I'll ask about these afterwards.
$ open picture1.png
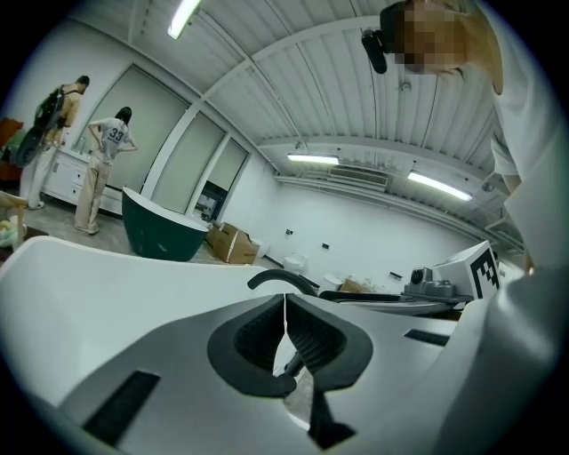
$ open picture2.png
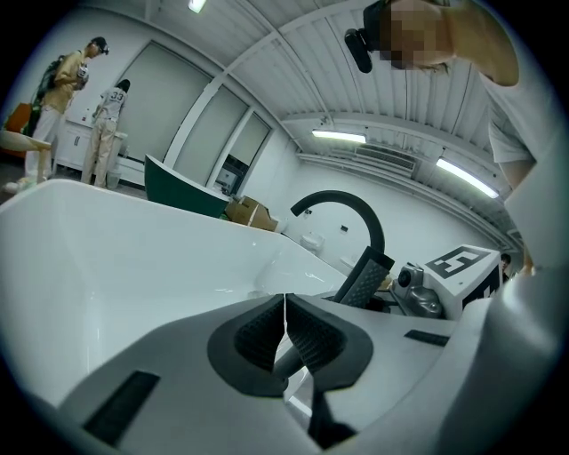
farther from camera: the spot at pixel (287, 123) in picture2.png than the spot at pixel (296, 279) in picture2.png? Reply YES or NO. YES
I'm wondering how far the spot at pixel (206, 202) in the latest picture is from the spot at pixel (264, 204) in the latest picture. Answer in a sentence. The direct distance between the spot at pixel (264, 204) in the latest picture and the spot at pixel (206, 202) in the latest picture works out to 2.52 meters.
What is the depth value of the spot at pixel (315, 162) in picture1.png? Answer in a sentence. The spot at pixel (315, 162) in picture1.png is at a depth of 3.16 meters.
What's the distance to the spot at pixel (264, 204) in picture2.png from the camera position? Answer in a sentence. The spot at pixel (264, 204) in picture2.png is at a depth of 4.03 meters.
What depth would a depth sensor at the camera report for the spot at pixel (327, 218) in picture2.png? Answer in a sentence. Measured from the camera, the spot at pixel (327, 218) in picture2.png is 3.49 meters away.
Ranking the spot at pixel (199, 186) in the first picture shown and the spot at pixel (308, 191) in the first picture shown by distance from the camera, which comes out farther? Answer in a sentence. Of the spot at pixel (199, 186) in the first picture shown and the spot at pixel (308, 191) in the first picture shown, the one with the larger depth is the spot at pixel (308, 191) in the first picture shown.
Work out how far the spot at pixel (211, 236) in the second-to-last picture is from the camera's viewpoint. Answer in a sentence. Relative to the camera, the spot at pixel (211, 236) in the second-to-last picture sits at a depth of 2.82 meters.
